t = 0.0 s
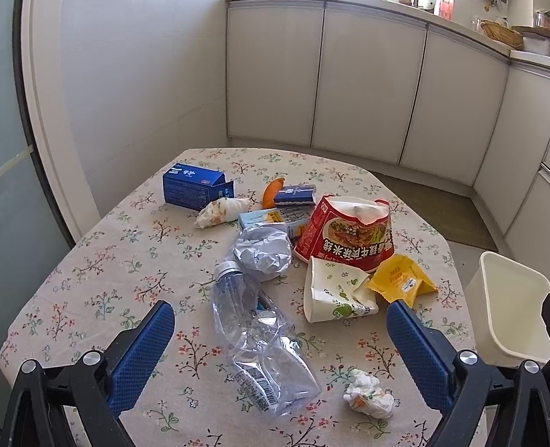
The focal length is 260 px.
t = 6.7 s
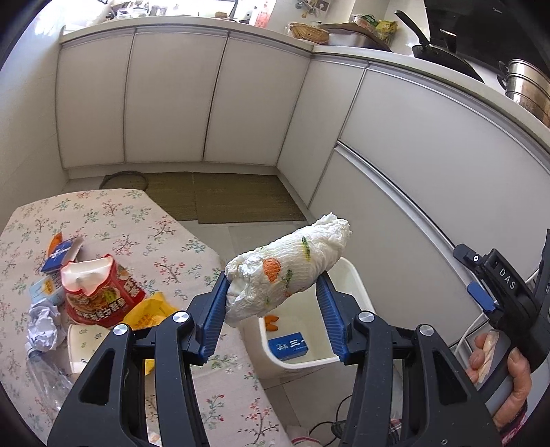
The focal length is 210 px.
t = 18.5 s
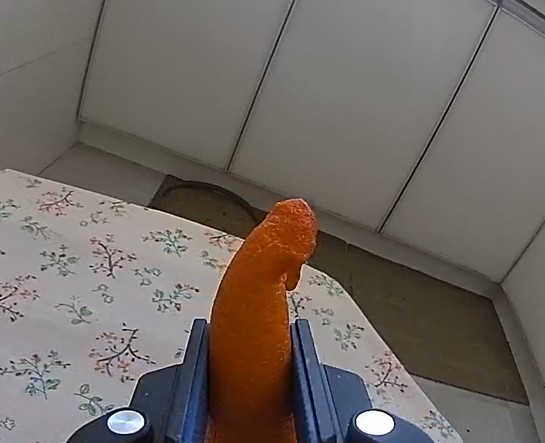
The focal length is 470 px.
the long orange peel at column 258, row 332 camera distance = 103 mm
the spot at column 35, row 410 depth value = 298 mm
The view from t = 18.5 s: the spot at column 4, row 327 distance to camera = 340 mm
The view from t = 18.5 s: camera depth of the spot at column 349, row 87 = 961 mm
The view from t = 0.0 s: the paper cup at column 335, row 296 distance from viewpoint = 273 mm
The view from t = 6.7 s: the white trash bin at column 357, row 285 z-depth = 402 mm
